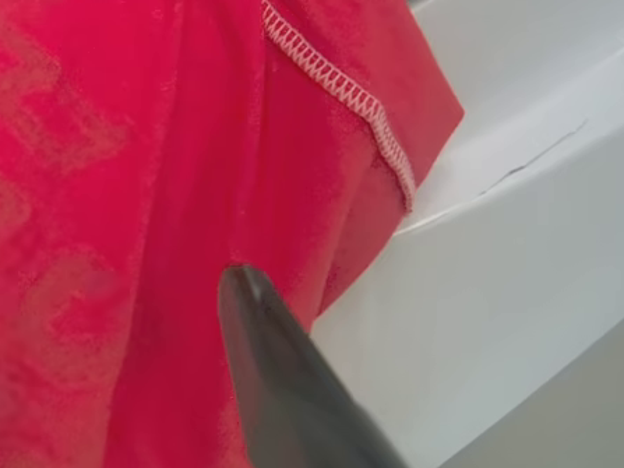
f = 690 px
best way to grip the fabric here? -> pinch a loose fold gently
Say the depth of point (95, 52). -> Around 0.155 meters.
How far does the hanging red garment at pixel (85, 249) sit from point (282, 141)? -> It's about 0.057 meters.
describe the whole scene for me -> Red fabric with a light-coloured stitched seam fills the left and upper middle of the view. A dark, pointed gripper finger reaches up from the bottom in front of it. On the right is a smooth white surface with a thin dark mark, and a grey area shows in the bottom right corner.
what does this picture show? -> A close-up of a dark gripper fingertip in front of red stitched fabric, next to a smooth white surface.
